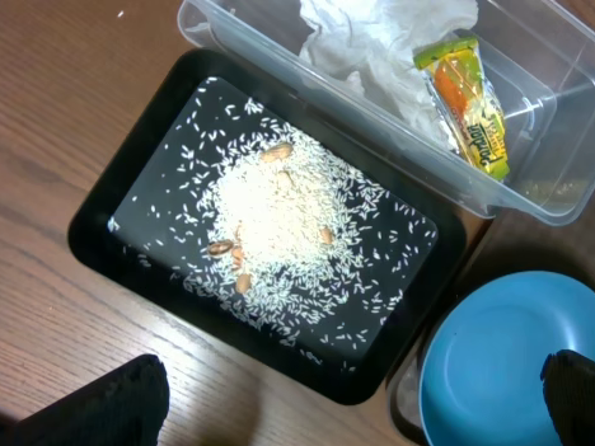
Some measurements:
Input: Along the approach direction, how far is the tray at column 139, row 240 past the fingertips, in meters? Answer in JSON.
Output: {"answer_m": 0.229}
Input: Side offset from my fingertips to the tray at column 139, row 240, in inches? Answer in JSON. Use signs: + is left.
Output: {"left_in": 6.9}
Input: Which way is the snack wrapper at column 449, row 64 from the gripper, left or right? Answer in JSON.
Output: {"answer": "right"}
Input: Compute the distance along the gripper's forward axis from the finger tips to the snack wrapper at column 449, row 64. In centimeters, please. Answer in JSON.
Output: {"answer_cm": 28.3}
